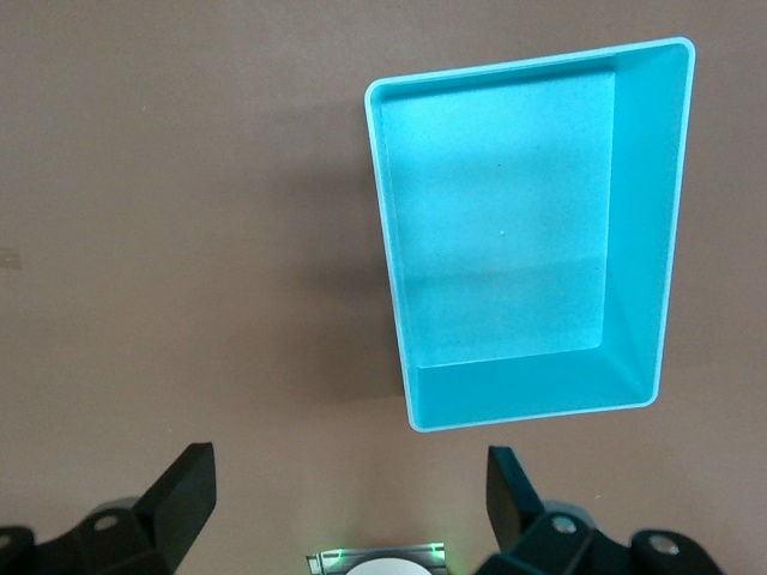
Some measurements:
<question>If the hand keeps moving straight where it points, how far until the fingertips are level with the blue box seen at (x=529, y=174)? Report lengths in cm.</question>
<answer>31.2 centimeters</answer>
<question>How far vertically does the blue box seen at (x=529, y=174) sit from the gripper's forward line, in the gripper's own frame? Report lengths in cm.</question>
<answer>13.9 centimeters up</answer>
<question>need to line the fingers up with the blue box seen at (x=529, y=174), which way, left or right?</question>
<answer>Right</answer>
